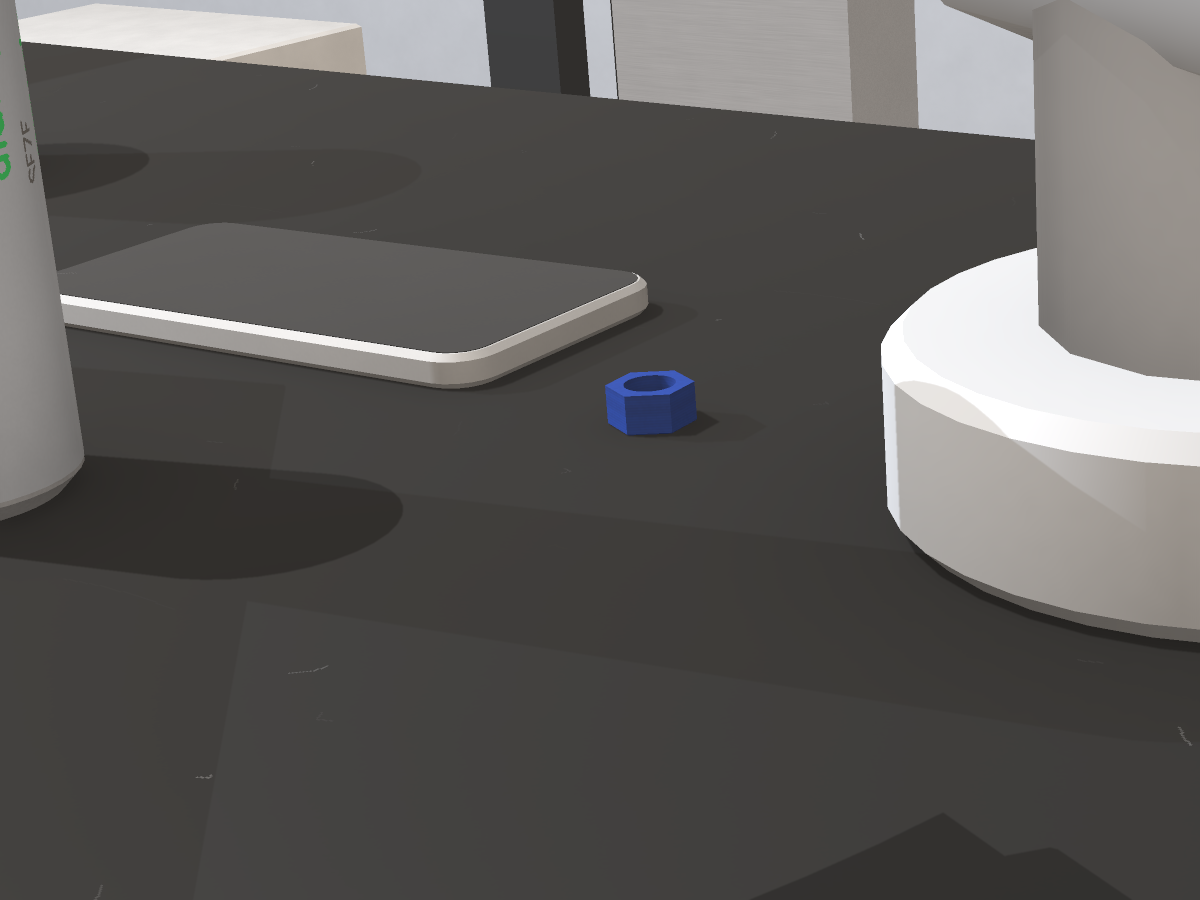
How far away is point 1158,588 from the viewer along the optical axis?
1.275ft

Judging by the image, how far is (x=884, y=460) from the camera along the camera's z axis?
48.4cm

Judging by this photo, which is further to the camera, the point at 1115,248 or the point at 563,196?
the point at 563,196

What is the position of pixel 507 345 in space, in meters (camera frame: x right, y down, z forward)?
(-0.021, -0.023, 0.553)

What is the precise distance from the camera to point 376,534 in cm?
46.7

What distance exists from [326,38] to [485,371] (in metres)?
2.388

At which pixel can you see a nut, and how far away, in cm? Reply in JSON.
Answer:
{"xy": [651, 402], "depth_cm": 50.7}

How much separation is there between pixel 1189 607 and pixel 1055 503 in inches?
1.03

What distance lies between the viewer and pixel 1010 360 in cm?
42.3

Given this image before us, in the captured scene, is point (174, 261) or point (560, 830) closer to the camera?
point (560, 830)

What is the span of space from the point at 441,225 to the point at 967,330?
277 millimetres

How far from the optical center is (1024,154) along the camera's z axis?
2.361 feet

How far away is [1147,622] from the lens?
39.1cm

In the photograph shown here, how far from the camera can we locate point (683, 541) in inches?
17.78

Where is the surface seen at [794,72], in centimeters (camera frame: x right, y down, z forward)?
(12.9, -25.0, 165.4)

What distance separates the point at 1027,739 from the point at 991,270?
136mm

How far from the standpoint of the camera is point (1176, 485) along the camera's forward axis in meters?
0.382
